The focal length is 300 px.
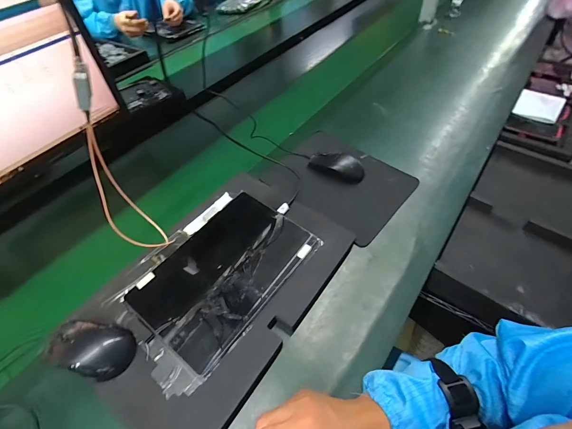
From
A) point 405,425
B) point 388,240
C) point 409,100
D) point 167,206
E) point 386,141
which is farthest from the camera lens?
point 409,100

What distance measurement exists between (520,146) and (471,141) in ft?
0.59

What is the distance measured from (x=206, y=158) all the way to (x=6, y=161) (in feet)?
1.21

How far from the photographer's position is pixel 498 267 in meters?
0.52

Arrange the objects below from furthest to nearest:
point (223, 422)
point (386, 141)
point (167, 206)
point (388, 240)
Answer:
point (386, 141), point (167, 206), point (388, 240), point (223, 422)

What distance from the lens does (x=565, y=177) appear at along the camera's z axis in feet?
2.01

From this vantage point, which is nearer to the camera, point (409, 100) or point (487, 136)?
point (487, 136)

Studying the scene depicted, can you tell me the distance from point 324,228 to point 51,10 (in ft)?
1.92

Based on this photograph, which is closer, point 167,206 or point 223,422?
point 223,422

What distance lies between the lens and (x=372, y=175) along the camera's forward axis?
58.9 cm

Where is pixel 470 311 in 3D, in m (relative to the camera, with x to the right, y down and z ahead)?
(0.329, 0.172, 0.527)

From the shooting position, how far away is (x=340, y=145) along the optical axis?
2.532 feet

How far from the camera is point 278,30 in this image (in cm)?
130.6

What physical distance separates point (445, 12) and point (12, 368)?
4.677ft

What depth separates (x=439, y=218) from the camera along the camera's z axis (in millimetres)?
535

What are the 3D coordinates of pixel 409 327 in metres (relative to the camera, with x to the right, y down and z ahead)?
(0.379, 0.347, 0.905)

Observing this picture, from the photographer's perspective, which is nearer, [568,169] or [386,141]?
[568,169]

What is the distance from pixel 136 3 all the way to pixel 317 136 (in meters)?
0.99

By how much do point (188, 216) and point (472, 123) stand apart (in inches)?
25.33

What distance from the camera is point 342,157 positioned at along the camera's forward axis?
588 mm

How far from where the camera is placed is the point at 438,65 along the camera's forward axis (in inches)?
40.90

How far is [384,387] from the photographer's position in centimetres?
34.2

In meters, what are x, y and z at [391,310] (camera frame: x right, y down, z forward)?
(0.155, 0.141, 0.434)
